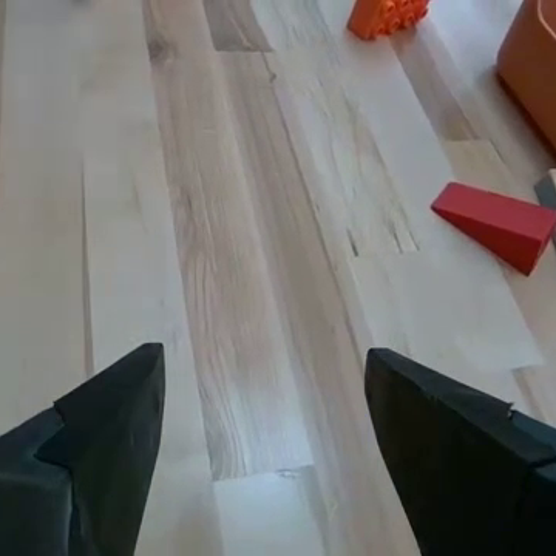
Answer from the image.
Please, the length of the red block @ 494,224 (cm)? Answer in JSON. Answer: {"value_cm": 6.2}
I'd like to know the width of the red block @ 494,224. Use cm. Answer in JSON. Answer: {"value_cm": 3.3}
